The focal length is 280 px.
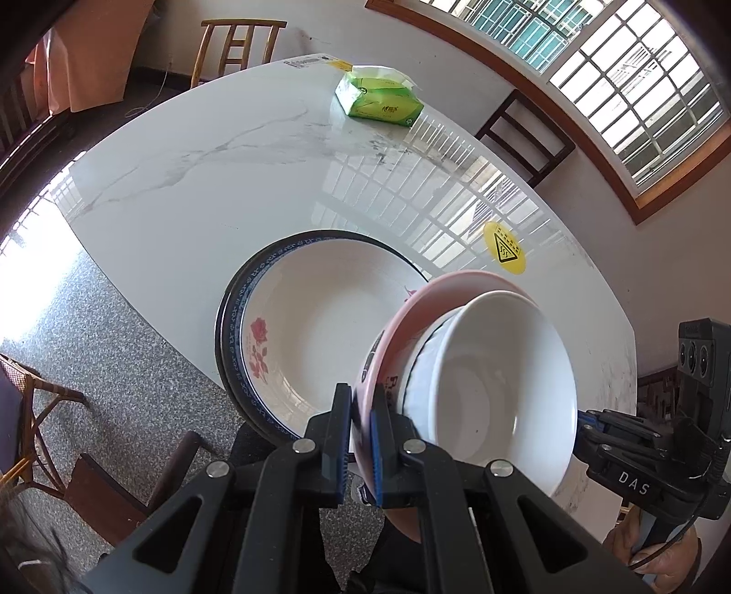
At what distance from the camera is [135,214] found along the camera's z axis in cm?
20.9

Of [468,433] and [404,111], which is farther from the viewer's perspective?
[404,111]

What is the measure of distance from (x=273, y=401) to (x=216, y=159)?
0.282m

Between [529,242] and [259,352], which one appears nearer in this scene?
[259,352]

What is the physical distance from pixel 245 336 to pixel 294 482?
0.450 feet

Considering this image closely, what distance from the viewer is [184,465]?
50.6cm

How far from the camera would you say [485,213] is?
406 mm

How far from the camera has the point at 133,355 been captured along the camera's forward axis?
2.313ft

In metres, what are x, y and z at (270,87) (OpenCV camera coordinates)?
(-0.158, -0.401, 0.351)

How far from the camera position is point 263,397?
0.170 m

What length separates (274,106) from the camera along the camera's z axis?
1.089 ft

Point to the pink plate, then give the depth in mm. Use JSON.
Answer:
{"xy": [411, 315], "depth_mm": 128}

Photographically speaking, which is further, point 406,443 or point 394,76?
point 394,76

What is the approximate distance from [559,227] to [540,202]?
0.257 feet

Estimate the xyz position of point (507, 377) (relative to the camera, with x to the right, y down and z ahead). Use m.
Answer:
(0.094, 0.039, 0.158)

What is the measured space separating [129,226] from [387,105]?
0.410 m

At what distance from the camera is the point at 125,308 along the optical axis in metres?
0.735

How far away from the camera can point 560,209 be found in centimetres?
98.0
